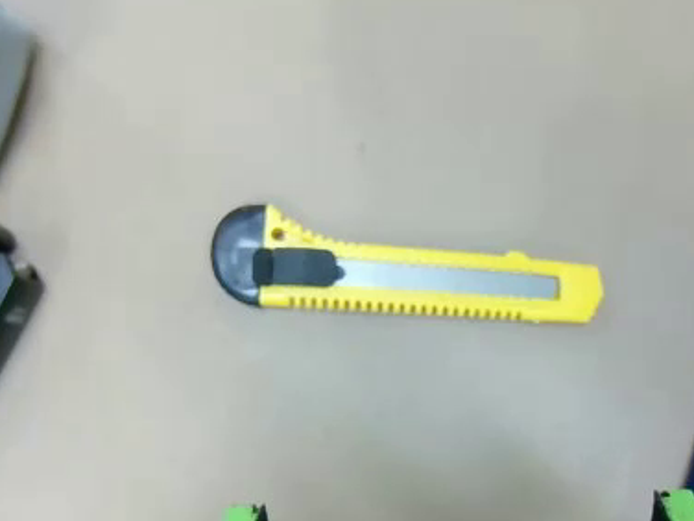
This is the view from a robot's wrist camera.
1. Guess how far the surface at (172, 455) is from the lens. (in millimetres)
Roughly 236 millimetres
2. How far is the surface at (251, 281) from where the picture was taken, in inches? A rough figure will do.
Roughly 9 inches
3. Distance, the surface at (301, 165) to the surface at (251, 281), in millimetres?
Roughly 52 millimetres
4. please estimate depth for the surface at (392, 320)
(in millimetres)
Roughly 248 millimetres
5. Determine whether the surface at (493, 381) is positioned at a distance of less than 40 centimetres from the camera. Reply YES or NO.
YES
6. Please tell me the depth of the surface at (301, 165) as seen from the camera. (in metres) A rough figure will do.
Roughly 0.26 metres
